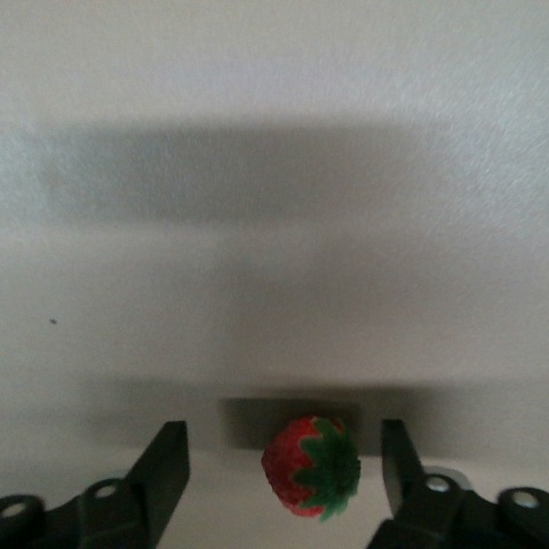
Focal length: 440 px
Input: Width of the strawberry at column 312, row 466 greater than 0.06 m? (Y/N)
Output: N
